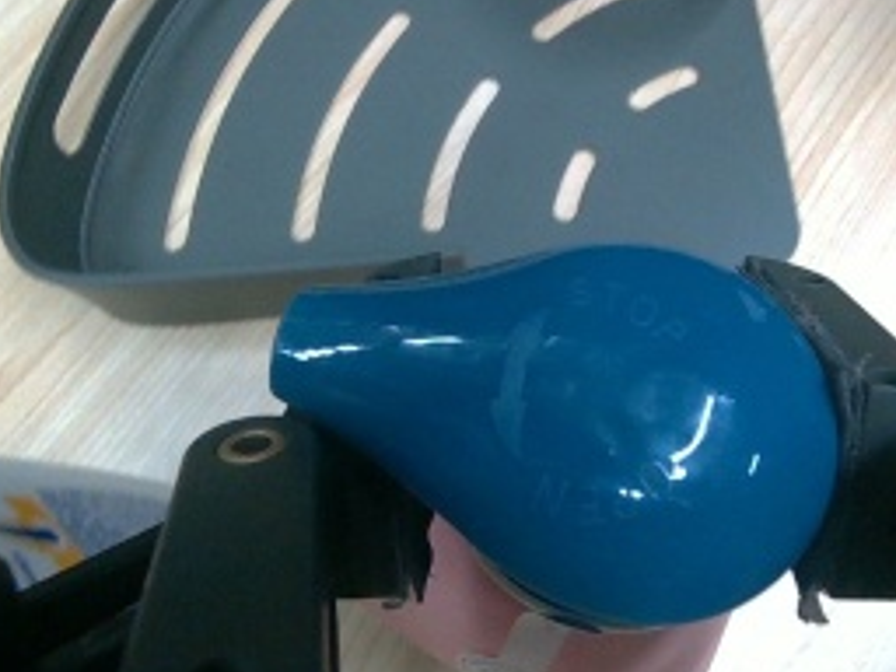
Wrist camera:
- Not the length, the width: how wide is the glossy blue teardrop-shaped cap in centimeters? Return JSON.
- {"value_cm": 4.7}
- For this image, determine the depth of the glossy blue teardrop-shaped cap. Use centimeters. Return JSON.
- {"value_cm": 7.4}
